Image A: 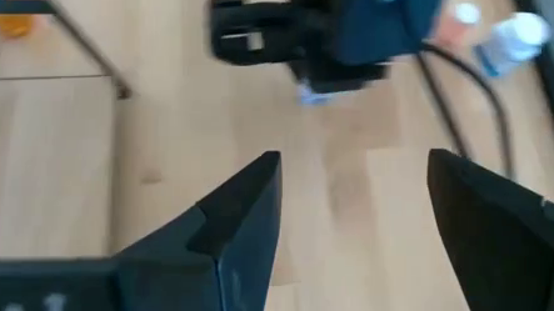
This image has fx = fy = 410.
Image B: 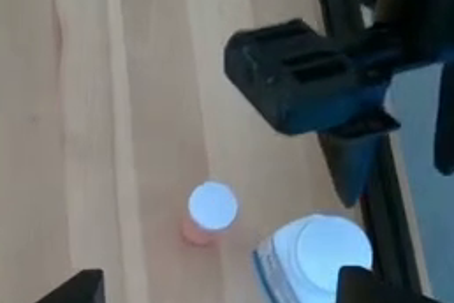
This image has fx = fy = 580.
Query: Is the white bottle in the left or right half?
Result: right
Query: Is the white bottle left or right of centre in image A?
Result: right
